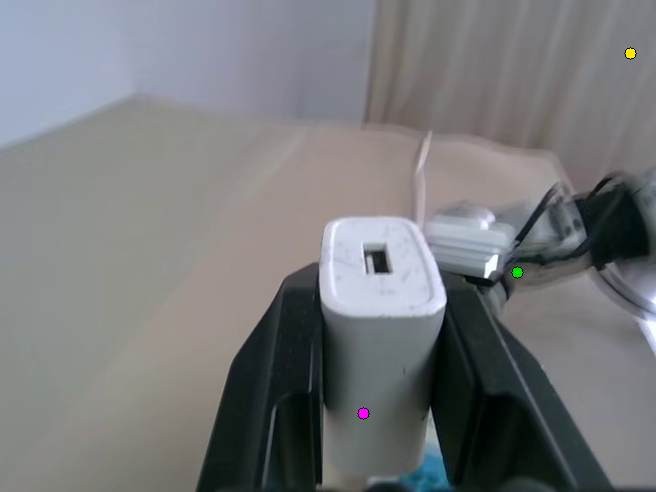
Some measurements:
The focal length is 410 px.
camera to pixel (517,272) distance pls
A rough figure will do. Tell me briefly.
I'd say 29cm.
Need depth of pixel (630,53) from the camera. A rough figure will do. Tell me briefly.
107cm from the camera.
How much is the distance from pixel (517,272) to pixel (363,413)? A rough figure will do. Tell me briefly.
I'd say 25cm.
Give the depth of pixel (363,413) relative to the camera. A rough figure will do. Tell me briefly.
Somewhere near 8cm.
